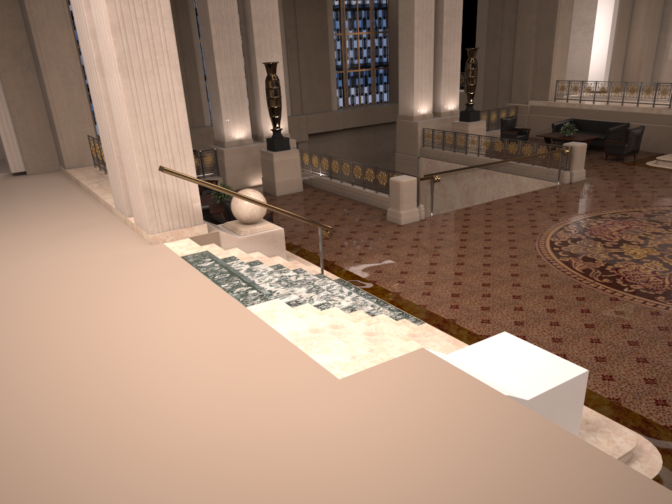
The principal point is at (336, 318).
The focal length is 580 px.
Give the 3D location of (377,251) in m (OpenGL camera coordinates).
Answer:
(0.67, 1.09, -9.41)

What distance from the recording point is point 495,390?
3.85 metres

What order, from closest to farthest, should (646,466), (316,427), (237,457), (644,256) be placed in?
(237,457) < (316,427) < (646,466) < (644,256)

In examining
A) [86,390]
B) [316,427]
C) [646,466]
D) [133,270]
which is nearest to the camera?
[316,427]

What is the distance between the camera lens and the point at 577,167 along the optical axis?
42.4 feet

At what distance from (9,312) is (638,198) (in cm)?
1118

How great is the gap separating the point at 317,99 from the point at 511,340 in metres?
19.4

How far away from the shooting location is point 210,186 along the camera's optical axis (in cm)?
659

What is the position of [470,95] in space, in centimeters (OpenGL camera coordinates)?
(365, 603, -1564)

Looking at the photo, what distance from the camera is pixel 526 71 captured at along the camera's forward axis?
18.5 metres

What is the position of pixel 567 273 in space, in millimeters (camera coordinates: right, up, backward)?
(3268, 627, -8168)

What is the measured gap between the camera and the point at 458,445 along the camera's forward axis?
335 centimetres

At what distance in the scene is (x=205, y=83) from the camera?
66.3 ft

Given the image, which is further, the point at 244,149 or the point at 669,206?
the point at 244,149

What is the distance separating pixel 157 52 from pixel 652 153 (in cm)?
1392

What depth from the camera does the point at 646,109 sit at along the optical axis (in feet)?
51.0

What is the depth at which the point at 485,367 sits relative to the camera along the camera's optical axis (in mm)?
4414

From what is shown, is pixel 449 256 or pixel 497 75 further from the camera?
pixel 497 75

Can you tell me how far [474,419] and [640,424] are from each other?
2.30 meters

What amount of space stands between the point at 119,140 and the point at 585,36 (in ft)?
70.6

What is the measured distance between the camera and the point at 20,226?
27.1ft

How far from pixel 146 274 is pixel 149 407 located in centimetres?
267

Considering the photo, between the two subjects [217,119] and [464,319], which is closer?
[464,319]
